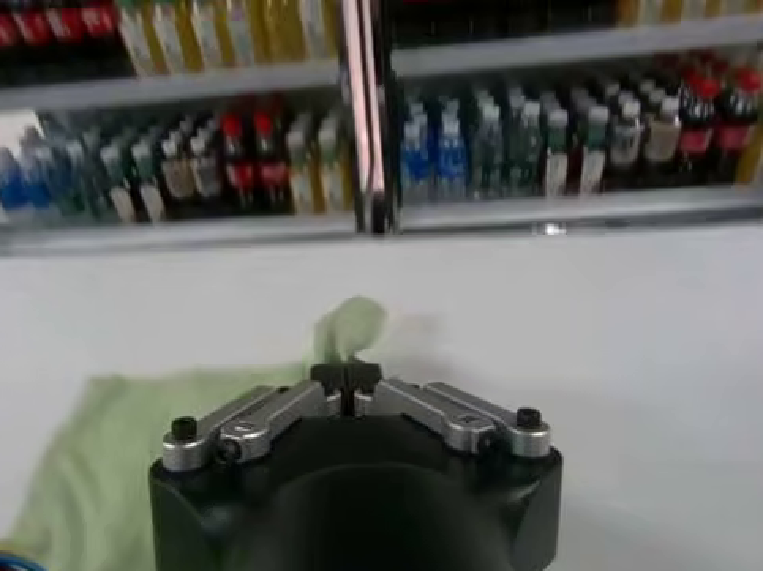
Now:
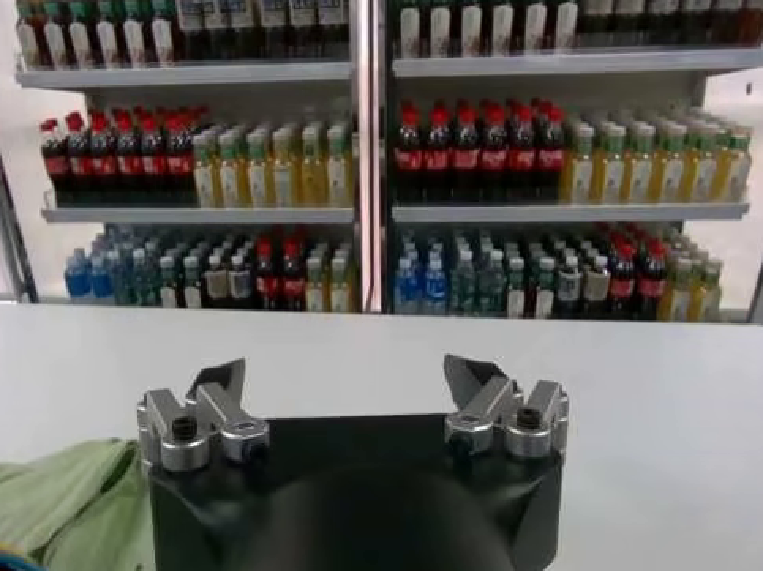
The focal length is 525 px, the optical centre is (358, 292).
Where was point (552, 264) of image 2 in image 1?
[604, 116]
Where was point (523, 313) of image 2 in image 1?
[565, 184]
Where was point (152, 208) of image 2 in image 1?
[75, 87]
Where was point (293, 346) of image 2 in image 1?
[224, 334]
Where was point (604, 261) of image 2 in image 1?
[674, 105]
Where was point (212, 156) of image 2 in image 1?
[140, 4]
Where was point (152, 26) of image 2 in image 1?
out of view
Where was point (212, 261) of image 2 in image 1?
[167, 149]
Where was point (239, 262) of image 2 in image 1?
[201, 148]
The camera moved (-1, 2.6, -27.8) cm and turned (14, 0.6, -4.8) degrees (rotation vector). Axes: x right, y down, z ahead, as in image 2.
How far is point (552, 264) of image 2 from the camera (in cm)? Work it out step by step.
In image 1: (604, 116)
Lens distortion: small
Without the rotation = (604, 116) rotated by (-14, -0.6, 4.8) degrees = (595, 270)
Disparity in x = 595 - 552 = 43 px
Pixels from centre = 595 - 358 = 237 px
Depth = (focal length * move right - pixels from centre * move ahead) / disparity = (525 * (-1) - 237 * (-27.8)) / 43 = (-525 - (-6588.6)) / 43 = 6063.6 / 43 = 141.0 cm
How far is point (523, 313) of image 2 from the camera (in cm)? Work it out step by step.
In image 1: (565, 184)
Lens distortion: small
Without the rotation = (565, 184) rotated by (-14, -0.6, 4.8) degrees = (558, 331)
Disparity in x = 558 - 523 = 35 px
Pixels from centre = 558 - 358 = 200 px
Depth = (focal length * move right - pixels from centre * move ahead) / disparity = (525 * (-1) - 200 * (-27.8)) / 35 = (-525 - (-5560)) / 35 = 5035 / 35 = 143.9 cm
